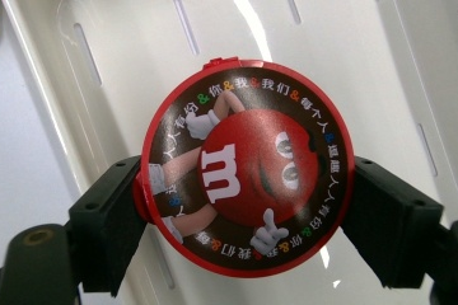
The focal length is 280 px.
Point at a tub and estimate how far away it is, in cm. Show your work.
Pixel: (247, 167)
Edges: (171, 93), (322, 244)
Apparent size = √((322 - 171)² + (244 - 93)²) = 214 px
Actual size ≈ 6.3 cm
Depth = focal length · actual size / apparent size = 280 · 6.3 / 214 = 8.2 cm
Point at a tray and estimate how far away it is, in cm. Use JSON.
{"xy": [355, 69], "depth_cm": 16.9}
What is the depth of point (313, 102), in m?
0.083
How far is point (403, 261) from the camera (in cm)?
6.8
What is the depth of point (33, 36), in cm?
11.4
